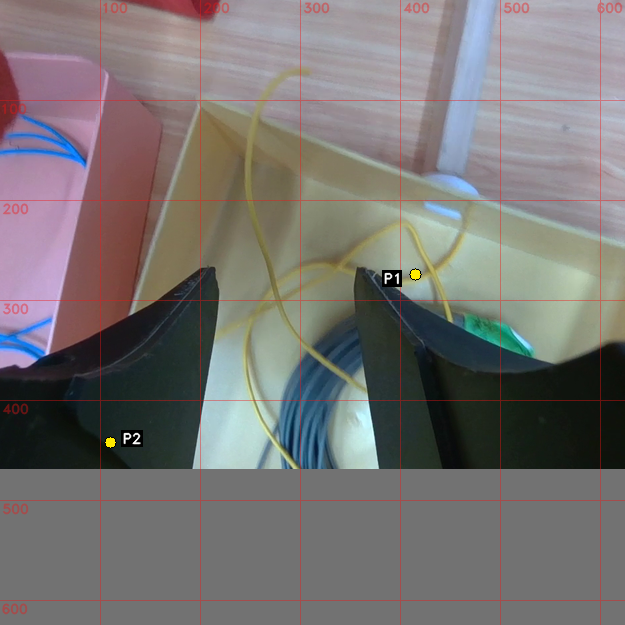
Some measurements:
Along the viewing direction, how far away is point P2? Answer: 6 cm
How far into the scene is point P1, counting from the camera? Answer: 19 cm
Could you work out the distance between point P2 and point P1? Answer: 15 cm
